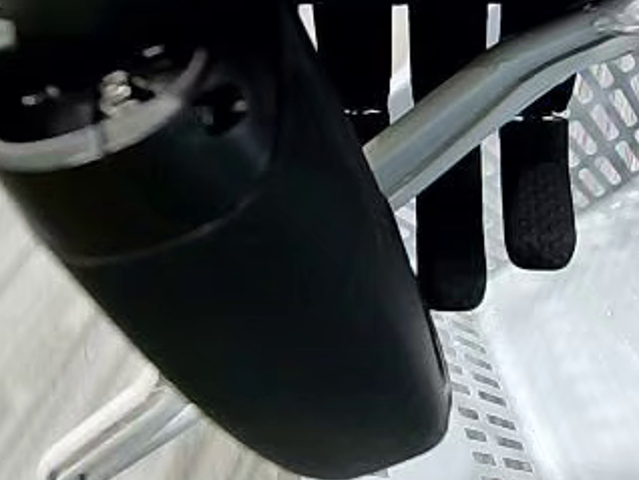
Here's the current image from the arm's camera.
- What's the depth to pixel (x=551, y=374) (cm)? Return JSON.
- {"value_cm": 38.1}
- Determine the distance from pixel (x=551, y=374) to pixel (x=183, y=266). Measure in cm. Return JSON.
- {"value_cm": 37.1}
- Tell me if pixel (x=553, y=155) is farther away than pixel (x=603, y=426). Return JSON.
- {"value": false}
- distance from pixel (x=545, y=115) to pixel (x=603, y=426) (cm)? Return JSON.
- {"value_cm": 28.9}
